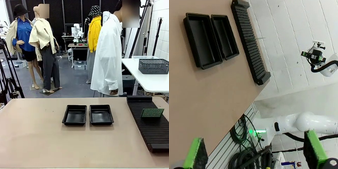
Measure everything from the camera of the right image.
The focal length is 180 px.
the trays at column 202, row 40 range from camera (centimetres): 62.2
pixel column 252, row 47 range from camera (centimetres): 101.2
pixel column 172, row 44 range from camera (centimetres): 48.5
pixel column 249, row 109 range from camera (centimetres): 119.0
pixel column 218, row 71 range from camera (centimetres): 68.2
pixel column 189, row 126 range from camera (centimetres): 48.2
